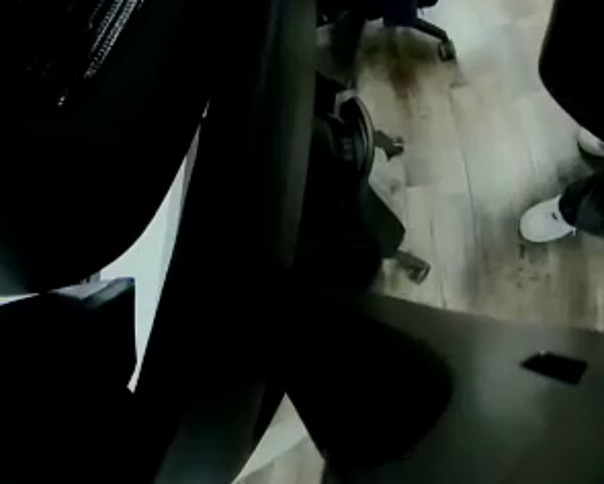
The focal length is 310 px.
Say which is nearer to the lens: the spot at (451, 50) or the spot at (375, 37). the spot at (451, 50)
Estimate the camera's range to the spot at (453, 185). 0.98 m
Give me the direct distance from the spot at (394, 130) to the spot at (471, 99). 0.27 m
